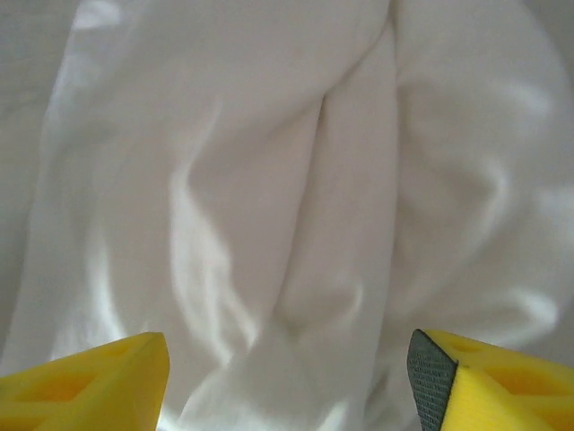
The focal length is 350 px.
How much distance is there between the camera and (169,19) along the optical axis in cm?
27.3

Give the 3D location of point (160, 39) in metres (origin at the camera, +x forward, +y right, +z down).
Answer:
(0.273, -0.095, -0.138)

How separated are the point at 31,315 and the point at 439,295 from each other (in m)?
0.31

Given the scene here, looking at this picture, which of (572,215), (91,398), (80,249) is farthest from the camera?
(80,249)

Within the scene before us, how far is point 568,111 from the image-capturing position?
18.2cm

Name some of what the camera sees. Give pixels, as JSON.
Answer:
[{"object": "t-shirt", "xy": [350, 180]}]

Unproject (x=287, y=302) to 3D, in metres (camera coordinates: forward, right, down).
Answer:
(0.177, 0.002, 0.043)

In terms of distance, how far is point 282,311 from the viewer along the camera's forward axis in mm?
177

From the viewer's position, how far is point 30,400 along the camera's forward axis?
6.4 cm

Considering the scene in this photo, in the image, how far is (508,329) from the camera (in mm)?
181

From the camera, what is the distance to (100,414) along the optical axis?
62mm

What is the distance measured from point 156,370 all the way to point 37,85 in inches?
13.18

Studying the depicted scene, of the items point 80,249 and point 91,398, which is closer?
point 91,398

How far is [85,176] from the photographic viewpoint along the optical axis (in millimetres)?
284

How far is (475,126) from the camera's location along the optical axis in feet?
0.63

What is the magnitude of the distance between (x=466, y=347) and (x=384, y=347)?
0.12 m

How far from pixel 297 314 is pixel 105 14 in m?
0.30

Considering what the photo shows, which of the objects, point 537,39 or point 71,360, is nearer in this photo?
point 71,360
